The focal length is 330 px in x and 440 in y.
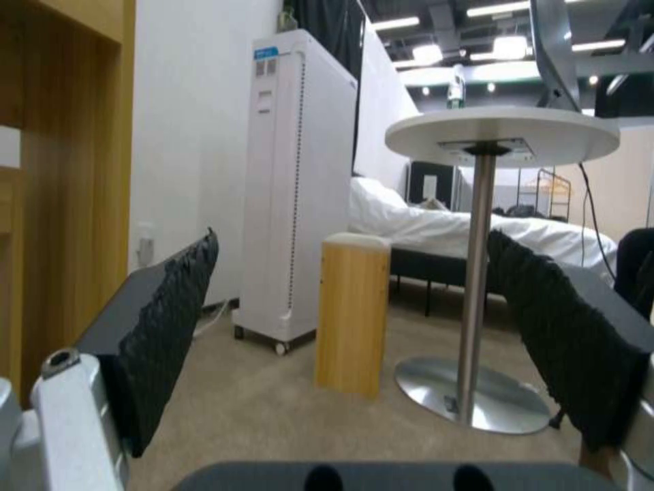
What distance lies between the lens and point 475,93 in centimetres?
636.9

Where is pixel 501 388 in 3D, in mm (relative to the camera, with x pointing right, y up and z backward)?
(659, -407, -1248)

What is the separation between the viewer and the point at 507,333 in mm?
2016

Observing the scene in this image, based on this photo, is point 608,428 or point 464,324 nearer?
point 608,428

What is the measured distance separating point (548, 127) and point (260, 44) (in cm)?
110.1

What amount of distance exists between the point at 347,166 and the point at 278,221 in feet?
1.612

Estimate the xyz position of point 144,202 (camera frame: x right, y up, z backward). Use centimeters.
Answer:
(-78.4, 14.0, -139.2)

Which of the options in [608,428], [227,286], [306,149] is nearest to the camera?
[608,428]

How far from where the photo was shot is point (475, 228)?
1171 mm

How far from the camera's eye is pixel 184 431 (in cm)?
87.0

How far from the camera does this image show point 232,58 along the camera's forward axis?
1.776 meters

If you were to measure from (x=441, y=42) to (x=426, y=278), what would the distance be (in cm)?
495.5

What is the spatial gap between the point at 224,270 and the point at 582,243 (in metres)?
1.979

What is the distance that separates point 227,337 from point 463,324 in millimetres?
1015

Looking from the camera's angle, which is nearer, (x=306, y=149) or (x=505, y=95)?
(x=306, y=149)

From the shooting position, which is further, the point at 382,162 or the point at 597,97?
the point at 597,97

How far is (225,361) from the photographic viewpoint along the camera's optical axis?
50.65 inches

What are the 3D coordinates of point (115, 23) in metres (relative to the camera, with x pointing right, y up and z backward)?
(-0.388, 0.305, -0.594)

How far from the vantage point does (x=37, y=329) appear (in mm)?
769

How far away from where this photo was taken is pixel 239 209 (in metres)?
1.898

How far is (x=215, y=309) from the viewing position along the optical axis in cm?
179.6

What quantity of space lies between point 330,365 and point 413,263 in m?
1.316

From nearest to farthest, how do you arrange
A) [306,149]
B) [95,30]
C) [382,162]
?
[95,30] → [306,149] → [382,162]
